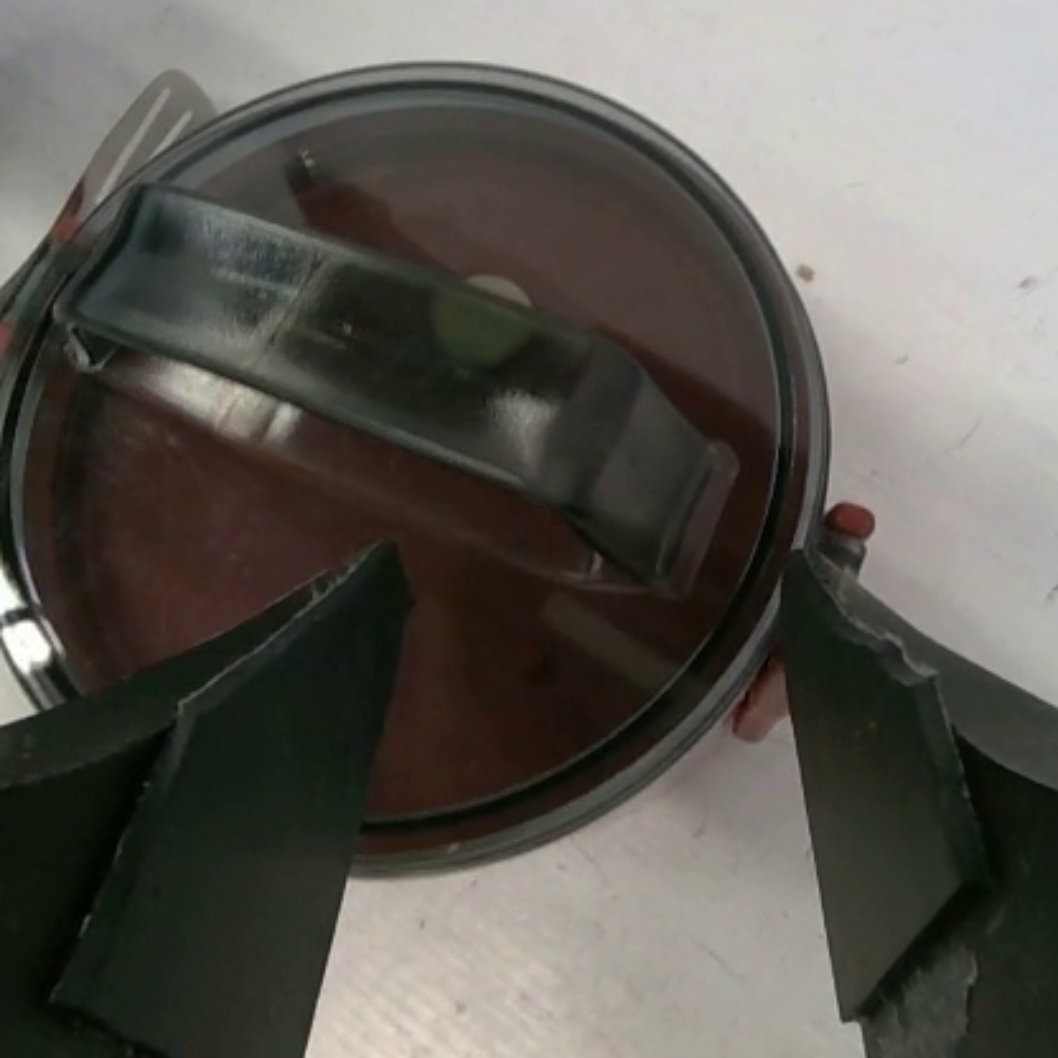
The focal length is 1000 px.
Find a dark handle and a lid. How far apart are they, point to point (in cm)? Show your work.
Dark handle: at (380, 344), depth ≈ 13.2 cm
Lid: at (446, 314), depth ≈ 13.2 cm
Offset across the image ≈ 1.0 cm
Depth offset = 13.2 − 13.2 = 0.0 cm
Straight-line distance = √(offset across the image² + depth offset²) = √(1.0² + 0.0²) = 1.0 cm
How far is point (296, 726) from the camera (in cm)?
10.3
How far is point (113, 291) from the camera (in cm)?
13.9
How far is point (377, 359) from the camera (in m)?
0.131
